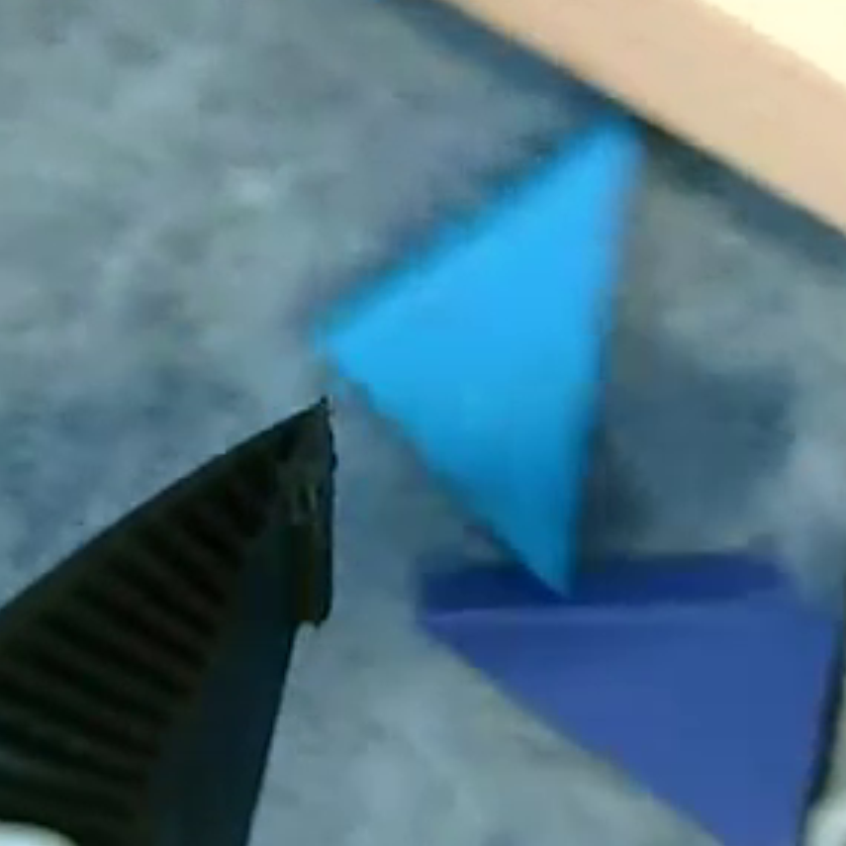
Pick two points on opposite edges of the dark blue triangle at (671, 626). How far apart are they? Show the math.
Actual size: about 2.6 cm
Edge pixels: (585, 749), (721, 555)
Size in pixels = sqrt((721 - 585)^2 + (749 - 555)^2) = 237 px
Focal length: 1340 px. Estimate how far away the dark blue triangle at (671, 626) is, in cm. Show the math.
Depth = focal length * actual size / size in pixels = 1340 * 2.6 / 237 = 14.7 cm
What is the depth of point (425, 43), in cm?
12.2
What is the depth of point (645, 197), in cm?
12.6
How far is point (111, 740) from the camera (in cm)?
9.0
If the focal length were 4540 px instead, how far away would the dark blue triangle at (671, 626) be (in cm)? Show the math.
Depth = focal length * actual size / size in pixels = 4540 * 2.6 / 237 = 49.8 cm
